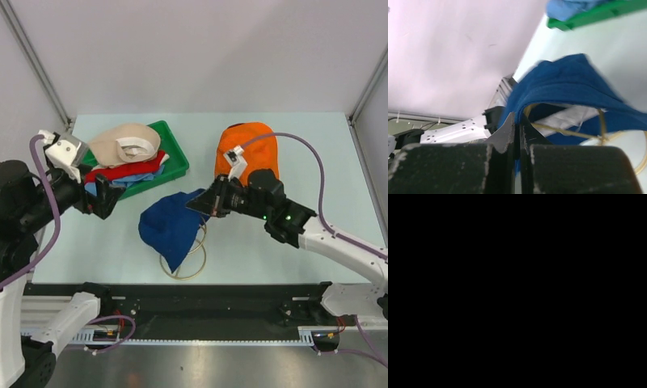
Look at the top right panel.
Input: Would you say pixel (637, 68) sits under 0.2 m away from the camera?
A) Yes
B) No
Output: B) No
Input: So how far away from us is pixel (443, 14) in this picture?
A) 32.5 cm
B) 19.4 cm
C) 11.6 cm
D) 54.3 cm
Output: D) 54.3 cm
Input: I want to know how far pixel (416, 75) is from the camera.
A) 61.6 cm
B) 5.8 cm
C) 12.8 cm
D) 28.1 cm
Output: A) 61.6 cm
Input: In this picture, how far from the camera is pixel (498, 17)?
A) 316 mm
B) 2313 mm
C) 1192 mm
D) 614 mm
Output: D) 614 mm
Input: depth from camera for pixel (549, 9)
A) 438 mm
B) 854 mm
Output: A) 438 mm
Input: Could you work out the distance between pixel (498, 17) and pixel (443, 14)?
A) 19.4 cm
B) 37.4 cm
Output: A) 19.4 cm
